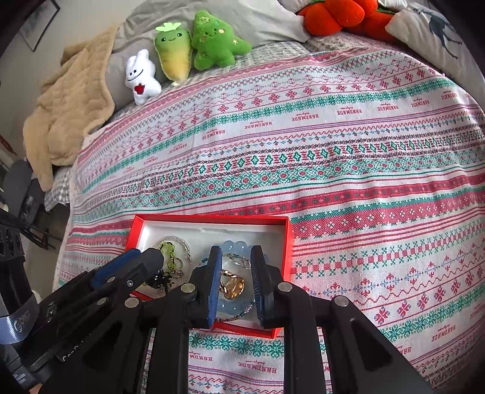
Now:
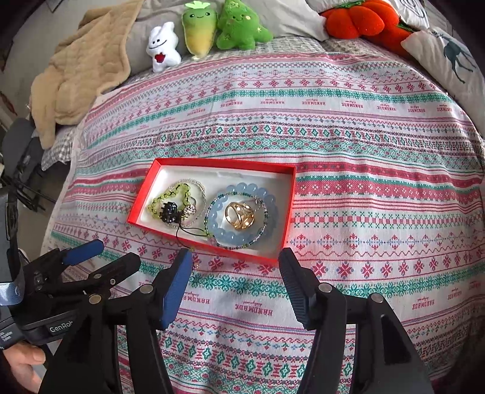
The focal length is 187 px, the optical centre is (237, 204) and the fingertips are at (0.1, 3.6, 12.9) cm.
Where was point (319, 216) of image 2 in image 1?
[324, 263]
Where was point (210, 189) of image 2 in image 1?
[195, 250]
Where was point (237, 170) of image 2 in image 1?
[221, 225]
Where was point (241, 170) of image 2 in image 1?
[226, 225]
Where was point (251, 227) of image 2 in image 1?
[242, 294]
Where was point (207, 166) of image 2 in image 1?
[190, 222]
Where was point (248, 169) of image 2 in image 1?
[233, 223]
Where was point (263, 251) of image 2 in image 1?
[258, 322]
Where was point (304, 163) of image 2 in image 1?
[302, 199]
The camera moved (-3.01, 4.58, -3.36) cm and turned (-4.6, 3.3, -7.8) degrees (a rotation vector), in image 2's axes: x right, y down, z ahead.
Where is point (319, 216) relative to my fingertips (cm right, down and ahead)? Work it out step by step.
In image 1: (324, 263)
Lens distortion: too large to triangulate
Estimated depth ≈ 22.6 cm
Right of the camera ≈ 10.8 cm
Down from the camera ≈ 1.6 cm
From the fingertips = (right, down, depth) - fingertips = (10.8, 1.6, 22.6) - (0.1, 3.6, 12.9) = (10.7, -2.0, 9.7) cm
Would closing now pinch that exact spot? no
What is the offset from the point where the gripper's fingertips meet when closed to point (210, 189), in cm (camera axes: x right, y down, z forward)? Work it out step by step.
In image 1: (195, 250)
Lens distortion: small
Corrected for the turn = (195, 250) rotated by (4.6, -3.3, 7.8) degrees = (179, 228)
Shift in y = 228 - 189 = 39 px
Pixels from centre = 228 - 204 = 24 px
Depth = (focal length * move down - pixels from centre * move ahead) / shift = (187 * 4.58 - 24 * (-3.36)) / 39 = (856.46 - (-80.64)) / 39 = 937.1 / 39 = 24.0 cm
Right of the camera = (x - centre x) * depth / focal length = (210 - 237) * 24.0 / 187 = -3.5 cm
Down from the camera = (y - centre y) * depth / focal length = (189 - 204) * 24.0 / 187 = -1.9 cm
From the fingertips = (right, down, depth) - fingertips = (-3.5, -1.9, 24.0) - (0.1, 3.6, 12.9) = (-3.6, -5.5, 11.1) cm
Would closing now pinch that exact spot? no
